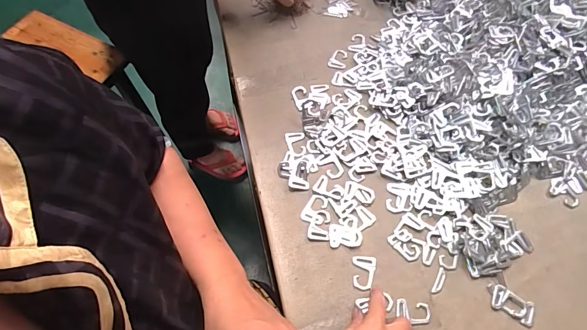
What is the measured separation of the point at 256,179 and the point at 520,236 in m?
0.37

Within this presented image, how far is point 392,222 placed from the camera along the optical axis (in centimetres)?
50.9

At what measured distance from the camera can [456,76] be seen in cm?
58.1

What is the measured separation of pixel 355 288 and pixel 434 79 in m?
0.35

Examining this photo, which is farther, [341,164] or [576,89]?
[576,89]

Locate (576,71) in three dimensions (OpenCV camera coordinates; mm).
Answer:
(468, -155, 614)

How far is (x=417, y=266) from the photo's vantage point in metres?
0.48

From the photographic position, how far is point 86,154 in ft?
0.77

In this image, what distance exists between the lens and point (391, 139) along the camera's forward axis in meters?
0.57

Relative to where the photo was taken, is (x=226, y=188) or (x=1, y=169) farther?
(x=226, y=188)

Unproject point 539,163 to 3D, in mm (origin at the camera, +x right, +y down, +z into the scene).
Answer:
(368, -3, 554)

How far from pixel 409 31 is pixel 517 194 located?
346 mm

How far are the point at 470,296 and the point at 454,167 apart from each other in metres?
0.18

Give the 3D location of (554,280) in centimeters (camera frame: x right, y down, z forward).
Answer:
(33.8, 15.0, 48.1)

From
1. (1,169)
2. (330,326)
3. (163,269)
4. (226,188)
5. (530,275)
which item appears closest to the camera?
(1,169)

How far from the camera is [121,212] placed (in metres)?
0.26

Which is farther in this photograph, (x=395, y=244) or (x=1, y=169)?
(x=395, y=244)

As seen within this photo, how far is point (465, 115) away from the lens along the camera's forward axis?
0.55 m

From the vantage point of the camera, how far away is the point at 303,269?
0.47 metres

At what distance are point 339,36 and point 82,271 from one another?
587 mm

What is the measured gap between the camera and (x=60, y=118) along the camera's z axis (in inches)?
8.60

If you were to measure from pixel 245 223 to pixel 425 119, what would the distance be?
1.02 m

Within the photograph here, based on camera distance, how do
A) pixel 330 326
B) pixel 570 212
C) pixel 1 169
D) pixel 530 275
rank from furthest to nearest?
pixel 570 212, pixel 530 275, pixel 330 326, pixel 1 169
